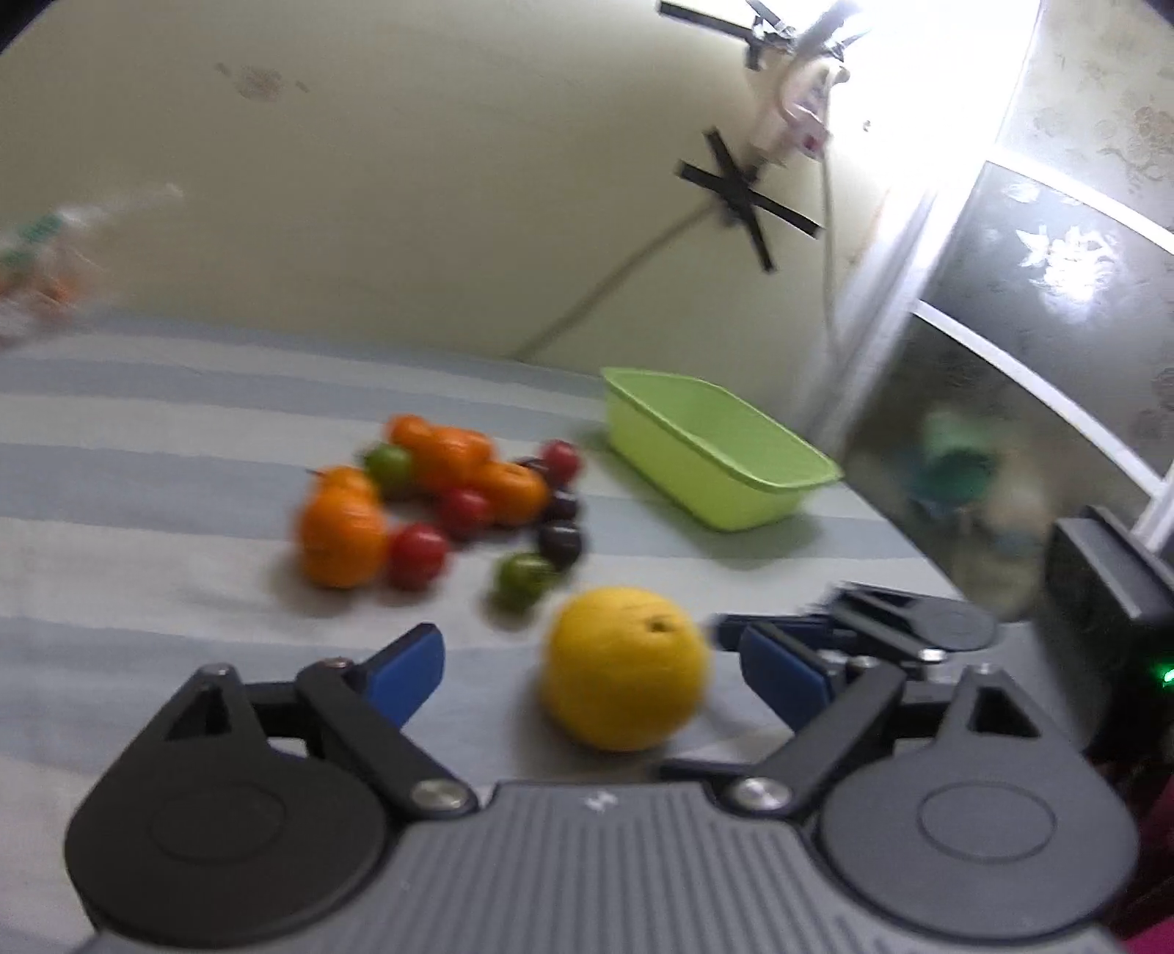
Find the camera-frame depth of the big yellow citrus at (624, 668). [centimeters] ~18.1 cm
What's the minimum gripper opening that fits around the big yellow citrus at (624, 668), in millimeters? ~63 mm
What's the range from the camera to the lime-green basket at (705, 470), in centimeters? ~34.8 cm
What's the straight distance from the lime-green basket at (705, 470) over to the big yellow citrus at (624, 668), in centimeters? ~19.4 cm
